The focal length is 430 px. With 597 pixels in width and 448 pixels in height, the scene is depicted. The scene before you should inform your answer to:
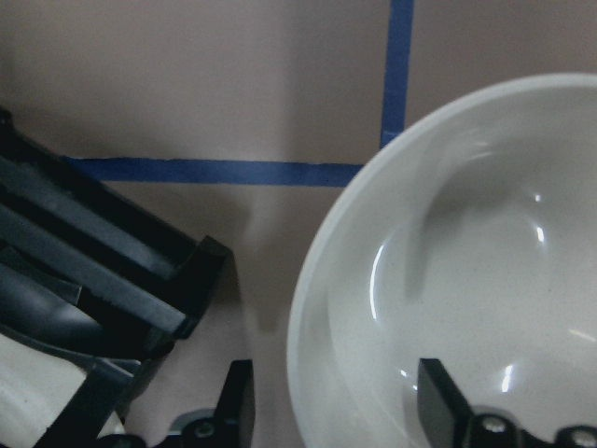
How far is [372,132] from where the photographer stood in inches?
7.23

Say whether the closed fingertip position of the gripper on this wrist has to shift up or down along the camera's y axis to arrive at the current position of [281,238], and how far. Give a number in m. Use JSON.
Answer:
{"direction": "up", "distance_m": 0.052}

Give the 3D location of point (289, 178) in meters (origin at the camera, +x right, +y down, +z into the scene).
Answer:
(-0.005, -0.020, 0.185)

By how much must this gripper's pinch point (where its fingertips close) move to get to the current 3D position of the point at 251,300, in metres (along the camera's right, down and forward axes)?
(-0.035, -0.024, 0.033)

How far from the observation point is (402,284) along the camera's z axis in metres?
0.189

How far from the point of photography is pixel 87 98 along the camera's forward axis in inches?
6.90

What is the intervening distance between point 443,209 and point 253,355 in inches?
4.23

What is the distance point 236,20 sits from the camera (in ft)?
0.569

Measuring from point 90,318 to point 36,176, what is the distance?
59 millimetres

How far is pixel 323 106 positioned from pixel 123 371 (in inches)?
5.16

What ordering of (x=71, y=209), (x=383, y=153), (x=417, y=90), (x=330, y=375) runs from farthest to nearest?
1. (x=417, y=90)
2. (x=330, y=375)
3. (x=71, y=209)
4. (x=383, y=153)

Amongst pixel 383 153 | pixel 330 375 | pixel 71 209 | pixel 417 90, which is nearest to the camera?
pixel 383 153

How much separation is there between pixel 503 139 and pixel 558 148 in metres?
0.021

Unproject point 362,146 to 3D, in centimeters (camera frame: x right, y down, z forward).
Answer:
(2.6, -3.4, 18.4)

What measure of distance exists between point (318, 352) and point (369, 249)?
52mm

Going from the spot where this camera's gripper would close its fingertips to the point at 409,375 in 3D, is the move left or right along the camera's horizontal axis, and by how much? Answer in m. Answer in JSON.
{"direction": "right", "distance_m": 0.034}

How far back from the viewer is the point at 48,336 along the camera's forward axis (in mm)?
161

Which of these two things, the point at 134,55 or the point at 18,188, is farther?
the point at 134,55

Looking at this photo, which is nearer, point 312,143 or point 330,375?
point 330,375

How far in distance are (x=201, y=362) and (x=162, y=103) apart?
115mm

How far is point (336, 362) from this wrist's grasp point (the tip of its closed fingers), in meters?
0.008

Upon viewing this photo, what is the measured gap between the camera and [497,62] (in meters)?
0.181

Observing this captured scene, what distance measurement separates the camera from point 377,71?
0.179m

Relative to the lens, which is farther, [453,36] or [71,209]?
[453,36]

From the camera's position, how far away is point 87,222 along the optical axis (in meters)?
0.131

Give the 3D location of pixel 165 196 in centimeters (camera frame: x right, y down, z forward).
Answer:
(-5.7, -1.2, 18.4)

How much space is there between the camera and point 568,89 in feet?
0.374
